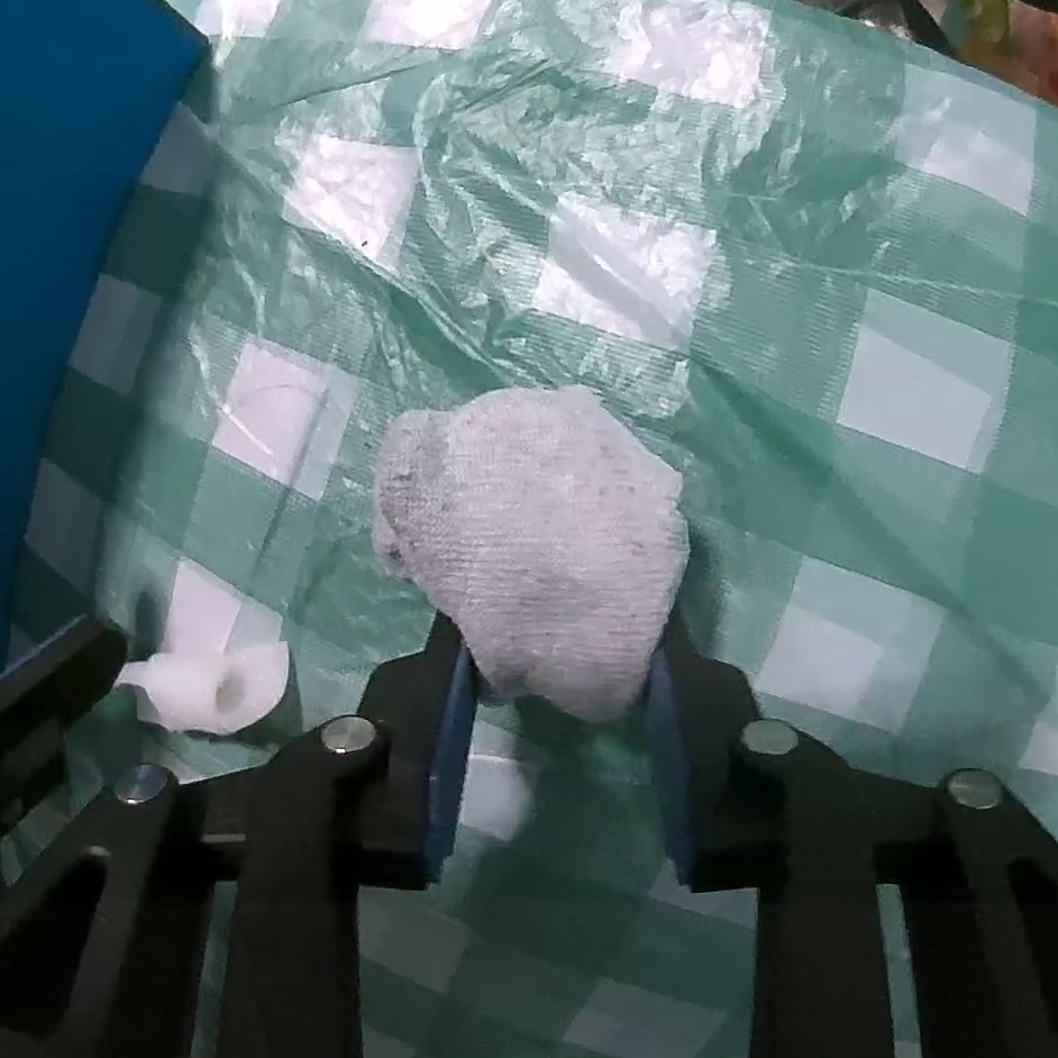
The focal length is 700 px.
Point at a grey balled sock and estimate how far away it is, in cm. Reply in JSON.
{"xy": [543, 539], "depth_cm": 10.6}
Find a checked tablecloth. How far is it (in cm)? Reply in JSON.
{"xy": [981, 404], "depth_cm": 12.8}
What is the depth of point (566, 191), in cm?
14.5
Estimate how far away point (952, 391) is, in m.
0.129
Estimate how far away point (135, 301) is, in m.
0.167
